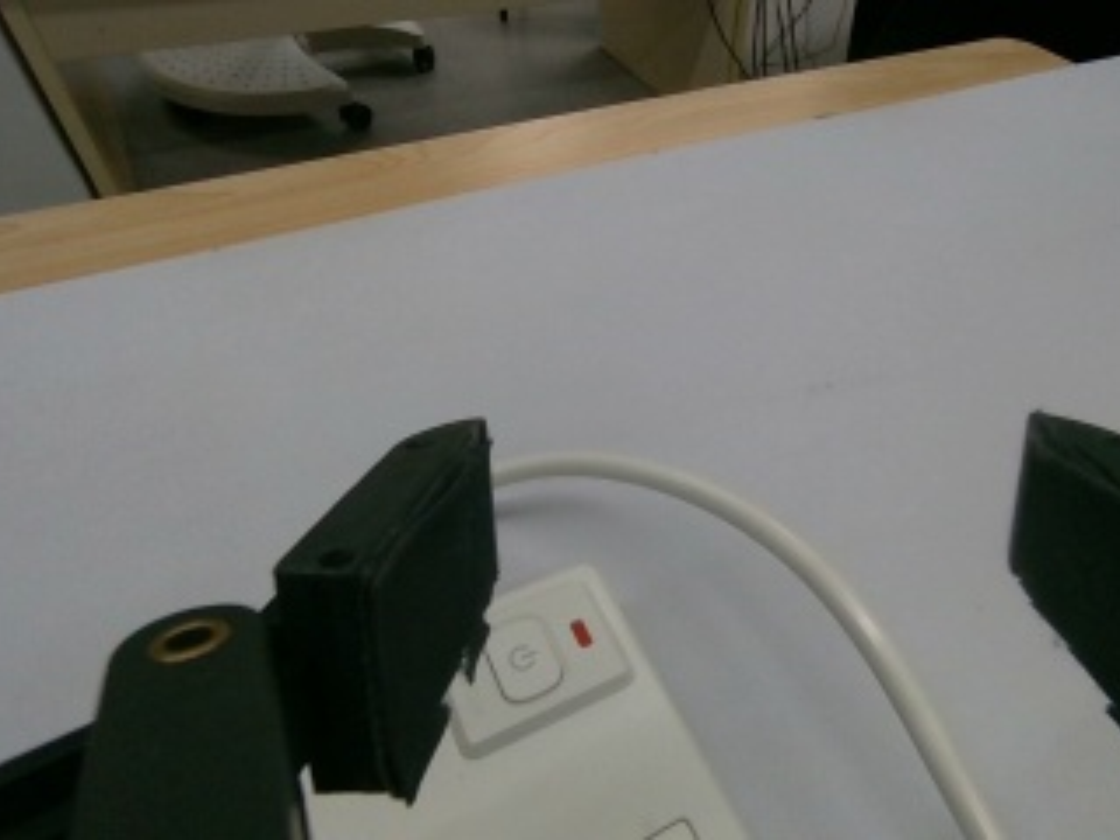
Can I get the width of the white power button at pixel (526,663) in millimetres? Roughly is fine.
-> 14 mm
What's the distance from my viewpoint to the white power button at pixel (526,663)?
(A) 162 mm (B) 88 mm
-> A
